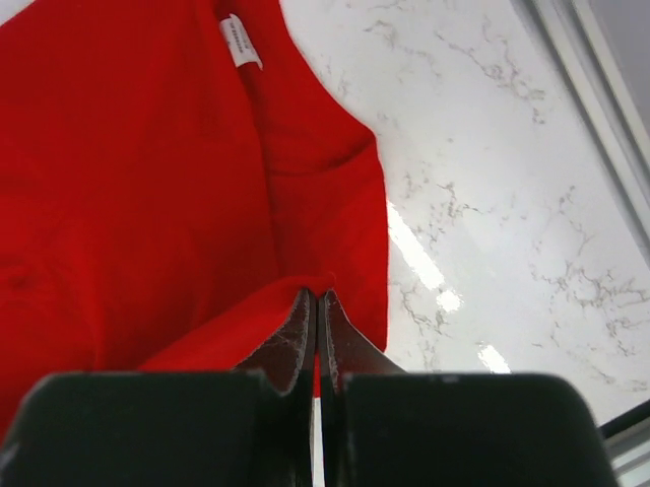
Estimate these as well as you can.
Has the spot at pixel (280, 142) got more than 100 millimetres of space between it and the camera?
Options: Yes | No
Yes
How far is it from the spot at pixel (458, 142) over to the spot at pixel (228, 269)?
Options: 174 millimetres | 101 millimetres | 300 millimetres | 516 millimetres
174 millimetres
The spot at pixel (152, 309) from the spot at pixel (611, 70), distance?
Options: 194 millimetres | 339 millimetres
339 millimetres
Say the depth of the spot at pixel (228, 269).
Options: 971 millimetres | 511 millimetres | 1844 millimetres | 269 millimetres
269 millimetres
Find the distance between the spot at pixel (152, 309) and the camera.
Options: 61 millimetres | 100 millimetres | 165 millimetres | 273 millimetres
273 millimetres
